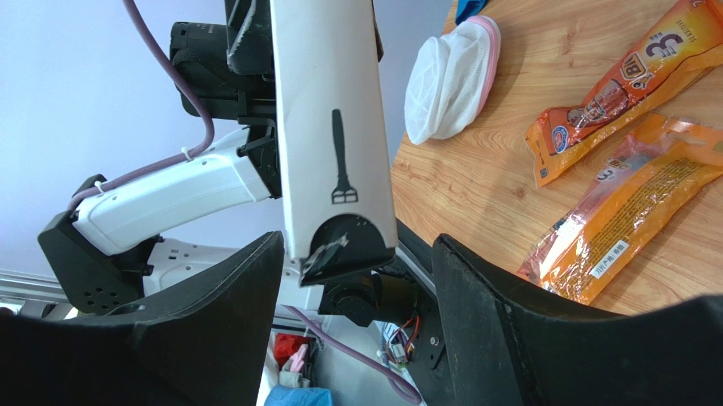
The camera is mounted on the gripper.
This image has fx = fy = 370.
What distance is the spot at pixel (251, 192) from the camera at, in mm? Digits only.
337
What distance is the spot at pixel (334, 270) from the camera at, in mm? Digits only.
109
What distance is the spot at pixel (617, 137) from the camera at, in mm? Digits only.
308
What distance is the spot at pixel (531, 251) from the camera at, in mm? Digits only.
321
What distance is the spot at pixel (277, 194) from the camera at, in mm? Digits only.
340
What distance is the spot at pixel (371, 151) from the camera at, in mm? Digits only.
110
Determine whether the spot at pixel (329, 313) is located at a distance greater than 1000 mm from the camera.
nope
